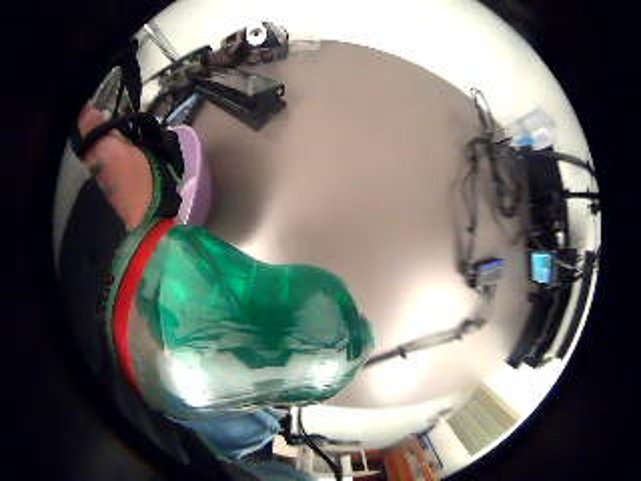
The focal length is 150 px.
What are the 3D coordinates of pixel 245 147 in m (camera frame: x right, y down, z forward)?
(-0.103, -0.109, 0.164)

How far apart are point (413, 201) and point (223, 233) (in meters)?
0.247

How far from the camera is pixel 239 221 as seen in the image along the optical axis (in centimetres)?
16.8

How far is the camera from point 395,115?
0.174 meters

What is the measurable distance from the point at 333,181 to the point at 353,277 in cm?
11.7

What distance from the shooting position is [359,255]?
6.93 inches

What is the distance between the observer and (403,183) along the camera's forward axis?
17.8cm

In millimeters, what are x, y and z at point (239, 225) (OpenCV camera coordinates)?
(-104, -8, 168)

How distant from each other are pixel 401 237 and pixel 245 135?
9.65 inches

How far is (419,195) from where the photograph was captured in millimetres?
179

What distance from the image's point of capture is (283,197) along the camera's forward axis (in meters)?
0.170

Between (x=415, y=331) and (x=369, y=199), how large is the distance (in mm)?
203

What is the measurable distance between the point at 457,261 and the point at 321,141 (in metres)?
0.257

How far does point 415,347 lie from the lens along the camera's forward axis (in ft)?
0.563

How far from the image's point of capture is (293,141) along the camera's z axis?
16.9 cm

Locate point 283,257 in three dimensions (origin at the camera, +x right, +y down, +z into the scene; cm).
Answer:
(-4.9, 3.1, 17.3)

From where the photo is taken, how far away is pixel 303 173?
17.0cm

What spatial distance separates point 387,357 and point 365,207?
22.7 centimetres
